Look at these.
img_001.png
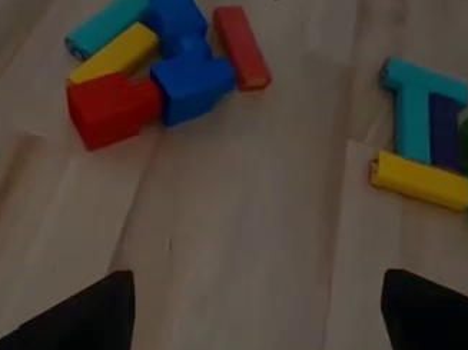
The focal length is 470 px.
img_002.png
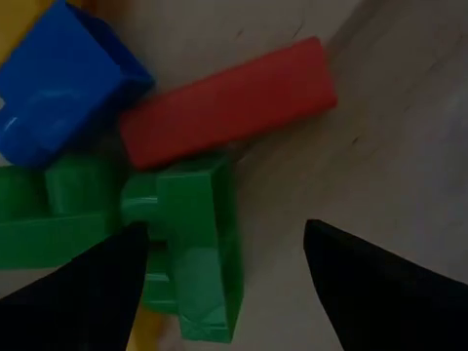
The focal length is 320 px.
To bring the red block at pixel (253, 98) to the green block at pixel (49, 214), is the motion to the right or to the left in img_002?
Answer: Left
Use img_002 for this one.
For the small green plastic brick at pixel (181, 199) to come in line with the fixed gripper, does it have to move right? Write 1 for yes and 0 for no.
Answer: 1
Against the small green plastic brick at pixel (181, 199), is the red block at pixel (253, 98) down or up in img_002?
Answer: Up
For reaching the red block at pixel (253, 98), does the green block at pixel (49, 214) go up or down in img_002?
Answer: Up
